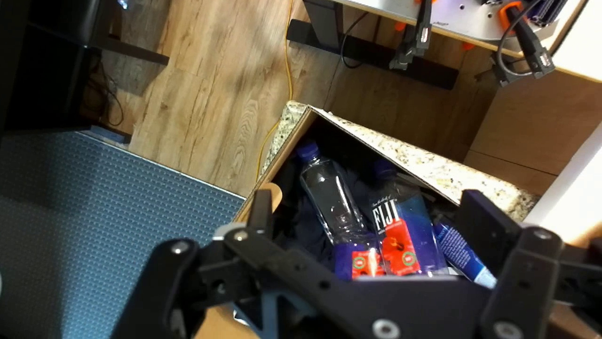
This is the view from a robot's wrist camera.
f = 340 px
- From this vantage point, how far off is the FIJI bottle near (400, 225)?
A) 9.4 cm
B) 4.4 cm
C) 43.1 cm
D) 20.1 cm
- C) 43.1 cm
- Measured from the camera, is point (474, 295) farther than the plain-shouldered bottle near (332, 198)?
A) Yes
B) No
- B) No
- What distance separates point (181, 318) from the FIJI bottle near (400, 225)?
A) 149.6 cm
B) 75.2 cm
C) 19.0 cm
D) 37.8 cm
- D) 37.8 cm
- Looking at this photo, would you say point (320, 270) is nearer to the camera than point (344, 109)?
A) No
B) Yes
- B) Yes
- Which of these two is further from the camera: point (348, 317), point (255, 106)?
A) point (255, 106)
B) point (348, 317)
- A) point (255, 106)
